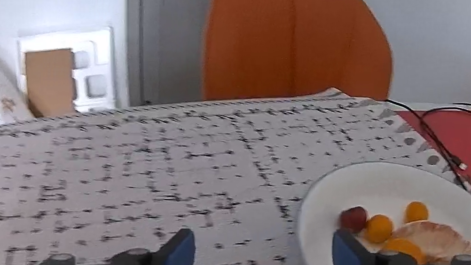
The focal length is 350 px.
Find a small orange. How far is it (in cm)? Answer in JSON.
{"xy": [379, 228], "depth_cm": 27.7}
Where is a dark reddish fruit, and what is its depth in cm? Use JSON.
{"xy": [353, 218], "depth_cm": 28.4}
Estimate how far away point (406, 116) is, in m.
0.51
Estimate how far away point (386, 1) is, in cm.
114.6
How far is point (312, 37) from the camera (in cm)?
76.9
